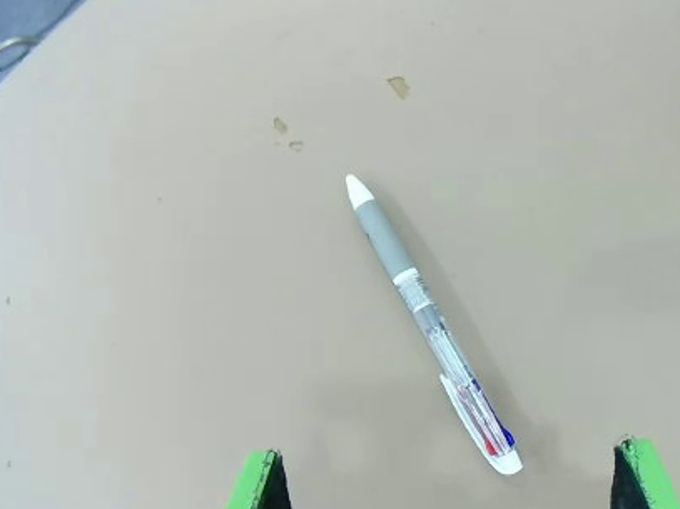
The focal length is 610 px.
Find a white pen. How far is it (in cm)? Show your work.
Position in the image: (431, 324)
Endpoints: (345, 180), (512, 473)
Size in pixels = √((512 − 345)² + (473 − 180)²) = 337 px
Physical size ≈ 14.0 cm
Distance from the camera = focal length × physical size ÷ size in pixels = 610 × 14.0 ÷ 337 = 25.3 cm
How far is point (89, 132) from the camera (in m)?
0.287
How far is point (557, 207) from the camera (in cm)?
24.8
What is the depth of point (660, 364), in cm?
23.5
